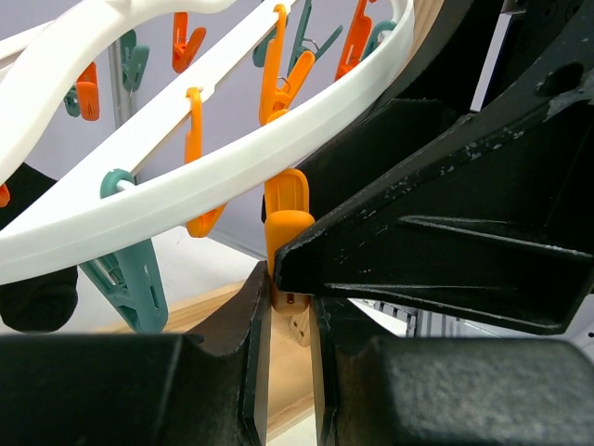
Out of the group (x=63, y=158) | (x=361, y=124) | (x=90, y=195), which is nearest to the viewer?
(x=90, y=195)

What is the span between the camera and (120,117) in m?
0.75

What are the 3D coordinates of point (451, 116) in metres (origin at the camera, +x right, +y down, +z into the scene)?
(0.057, -0.041, 0.134)

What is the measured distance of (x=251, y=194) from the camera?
762mm

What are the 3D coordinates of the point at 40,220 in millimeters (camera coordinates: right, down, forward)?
(-71, -2, 99)

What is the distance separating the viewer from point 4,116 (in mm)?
149

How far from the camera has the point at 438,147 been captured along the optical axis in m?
0.09

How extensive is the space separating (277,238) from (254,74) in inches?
22.32

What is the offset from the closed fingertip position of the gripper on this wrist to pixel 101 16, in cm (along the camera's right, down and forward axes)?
(-9.9, -12.6, 3.3)

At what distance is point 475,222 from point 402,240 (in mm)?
20

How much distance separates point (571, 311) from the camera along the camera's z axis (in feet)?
0.31

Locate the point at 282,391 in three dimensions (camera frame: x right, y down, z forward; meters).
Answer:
(-0.024, 0.249, 0.542)

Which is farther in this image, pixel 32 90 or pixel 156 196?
pixel 32 90

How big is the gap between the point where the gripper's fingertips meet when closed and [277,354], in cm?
47.9

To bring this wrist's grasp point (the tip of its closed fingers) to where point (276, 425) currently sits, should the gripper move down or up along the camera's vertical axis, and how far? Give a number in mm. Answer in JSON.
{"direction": "down", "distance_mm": 244}

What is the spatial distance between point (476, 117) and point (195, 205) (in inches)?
3.12

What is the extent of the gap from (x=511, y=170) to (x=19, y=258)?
5.13 inches

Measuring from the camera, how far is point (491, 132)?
0.267 ft

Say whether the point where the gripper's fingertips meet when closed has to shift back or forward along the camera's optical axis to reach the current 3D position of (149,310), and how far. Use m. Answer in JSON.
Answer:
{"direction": "back", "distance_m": 0.019}

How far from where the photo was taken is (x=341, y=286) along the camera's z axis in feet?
0.33

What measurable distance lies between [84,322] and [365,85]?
1.956ft

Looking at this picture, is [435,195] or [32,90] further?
[32,90]

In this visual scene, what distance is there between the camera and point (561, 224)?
0.308ft

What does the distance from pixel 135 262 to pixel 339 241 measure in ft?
0.22

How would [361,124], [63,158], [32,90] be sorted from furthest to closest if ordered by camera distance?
[63,158] → [32,90] → [361,124]

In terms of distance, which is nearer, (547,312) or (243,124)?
(547,312)

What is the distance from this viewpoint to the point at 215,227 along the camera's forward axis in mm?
822
